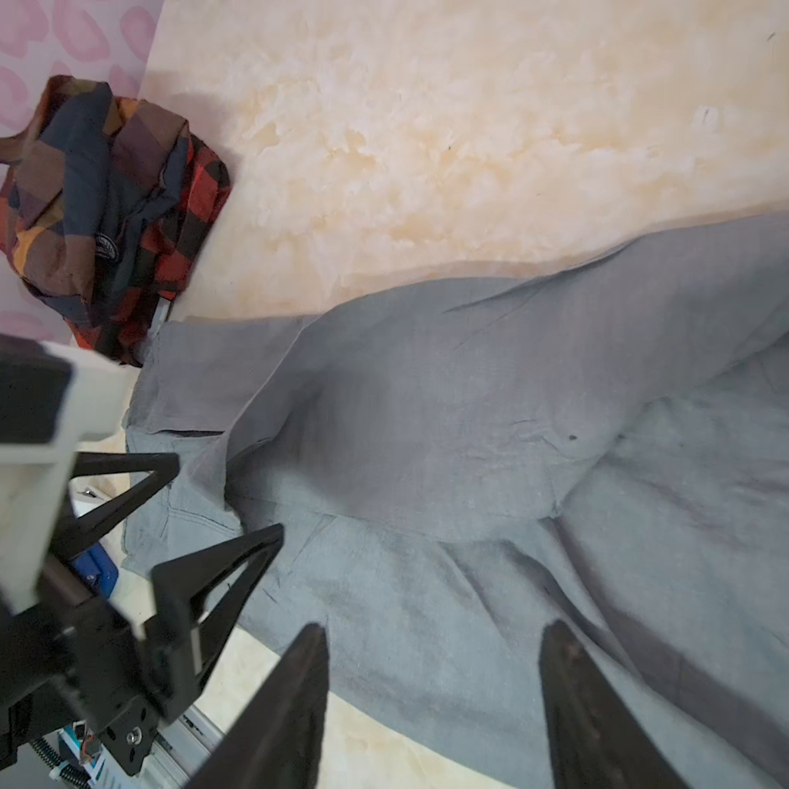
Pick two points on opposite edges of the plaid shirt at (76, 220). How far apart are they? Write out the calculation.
Physical size ≈ 20.9 cm
Opposite edges: (17, 274), (186, 122)
Apparent size = √((186 − 17)² + (274 − 122)²) = 227 px
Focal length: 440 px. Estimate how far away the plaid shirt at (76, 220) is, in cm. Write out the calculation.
Distance from the camera = focal length × physical size / apparent size = 440 × 20.9 / 227 = 40.5 cm
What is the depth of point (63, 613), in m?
0.164
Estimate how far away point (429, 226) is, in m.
0.335
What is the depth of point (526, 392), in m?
0.256
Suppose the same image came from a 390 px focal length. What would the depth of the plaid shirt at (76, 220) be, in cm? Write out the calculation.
Distance from the camera = focal length × physical size / apparent size = 390 × 20.9 / 227 = 35.9 cm
